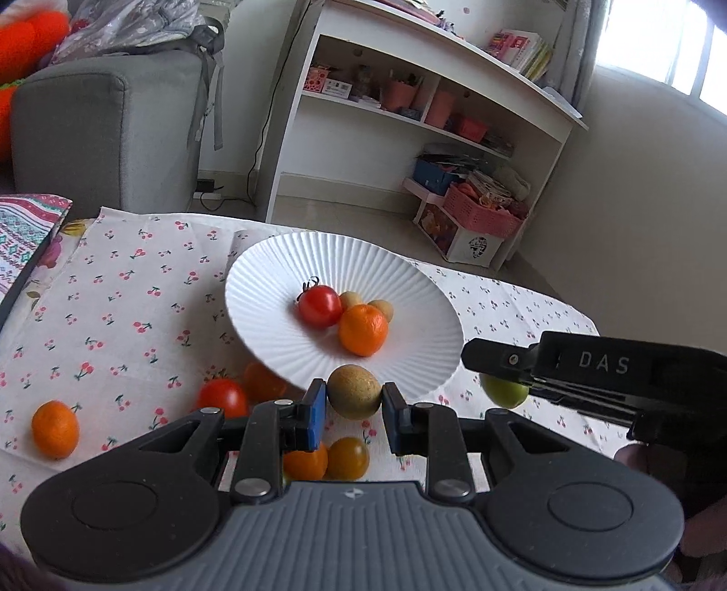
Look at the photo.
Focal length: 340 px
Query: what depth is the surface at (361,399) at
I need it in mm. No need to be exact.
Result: Estimated at 140 mm.
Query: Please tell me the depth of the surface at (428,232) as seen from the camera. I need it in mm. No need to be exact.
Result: Its depth is about 1407 mm.
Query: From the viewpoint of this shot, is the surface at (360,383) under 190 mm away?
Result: Yes
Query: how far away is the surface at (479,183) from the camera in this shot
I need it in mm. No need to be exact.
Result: 1131 mm, roughly.
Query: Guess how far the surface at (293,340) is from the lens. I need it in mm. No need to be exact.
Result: Approximately 269 mm.
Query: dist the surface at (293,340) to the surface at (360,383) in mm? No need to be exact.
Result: approx 137 mm
